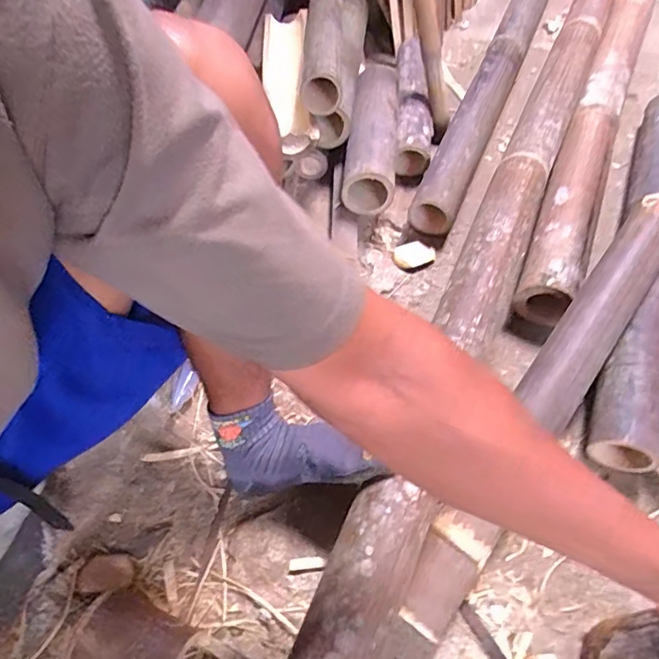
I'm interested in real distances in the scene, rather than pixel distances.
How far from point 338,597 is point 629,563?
236mm

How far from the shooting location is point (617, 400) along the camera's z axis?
0.597m

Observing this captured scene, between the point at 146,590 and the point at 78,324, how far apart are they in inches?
13.02

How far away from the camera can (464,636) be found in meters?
0.516

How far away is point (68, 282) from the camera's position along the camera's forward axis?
36.8 centimetres

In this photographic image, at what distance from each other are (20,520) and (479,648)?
1.707 ft

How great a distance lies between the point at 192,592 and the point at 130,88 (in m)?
0.539

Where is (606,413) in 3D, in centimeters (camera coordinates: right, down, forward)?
(31.7, 9.7, 59.0)

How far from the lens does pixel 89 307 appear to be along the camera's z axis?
1.281 feet

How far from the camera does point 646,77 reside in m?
1.057

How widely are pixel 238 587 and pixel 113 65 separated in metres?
0.527

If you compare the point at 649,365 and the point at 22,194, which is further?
the point at 649,365

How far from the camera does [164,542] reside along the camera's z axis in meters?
0.586

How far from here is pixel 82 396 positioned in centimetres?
44.2

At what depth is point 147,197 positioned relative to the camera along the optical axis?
0.203 meters

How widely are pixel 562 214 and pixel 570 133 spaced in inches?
7.78

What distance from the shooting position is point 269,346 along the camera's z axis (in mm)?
263

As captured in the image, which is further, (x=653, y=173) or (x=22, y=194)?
(x=653, y=173)

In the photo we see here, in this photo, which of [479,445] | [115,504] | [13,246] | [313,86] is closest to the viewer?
[13,246]

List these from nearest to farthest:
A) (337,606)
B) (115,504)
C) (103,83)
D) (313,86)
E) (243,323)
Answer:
1. (103,83)
2. (243,323)
3. (337,606)
4. (115,504)
5. (313,86)

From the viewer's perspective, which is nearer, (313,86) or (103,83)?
(103,83)

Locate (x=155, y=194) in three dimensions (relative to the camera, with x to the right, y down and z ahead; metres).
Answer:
(-0.069, -0.054, 0.203)

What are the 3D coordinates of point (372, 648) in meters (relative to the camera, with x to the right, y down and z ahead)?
(0.037, 0.271, 0.423)
